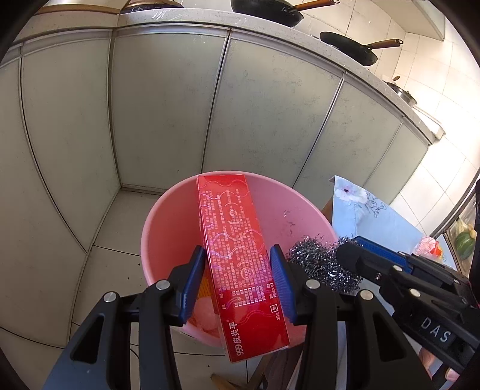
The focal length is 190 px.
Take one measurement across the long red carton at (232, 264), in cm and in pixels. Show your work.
Physical size ≈ 3.7 cm
Opposite edges: (210, 270), (267, 255)
Size in the image = √((267 − 210)² + (270 − 255)²) = 59 px
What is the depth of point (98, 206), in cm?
55.2
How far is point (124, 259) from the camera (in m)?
0.561
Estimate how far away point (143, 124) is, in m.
0.548
